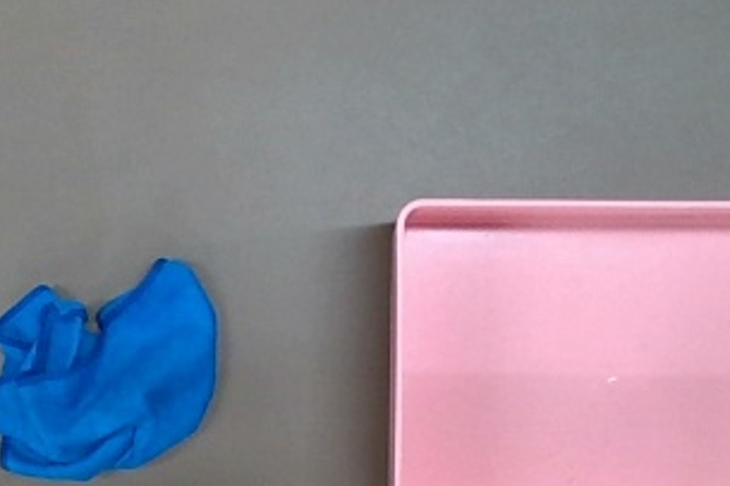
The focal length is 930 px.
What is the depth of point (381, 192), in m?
0.620
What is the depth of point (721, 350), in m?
0.621
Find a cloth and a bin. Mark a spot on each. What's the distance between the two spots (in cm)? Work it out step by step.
Cloth: pixel (104, 374), depth ≈ 61.3 cm
Bin: pixel (671, 405), depth ≈ 62.6 cm
Difference in the image plane ≈ 38.3 cm
Depth difference = 62.6 - 61.3 = 1.3 cm
Straight-line distance = √(difference in the image plane² + depth difference²) = √(38.3² + 1.3²) = 38.3 cm
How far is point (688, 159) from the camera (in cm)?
61.0
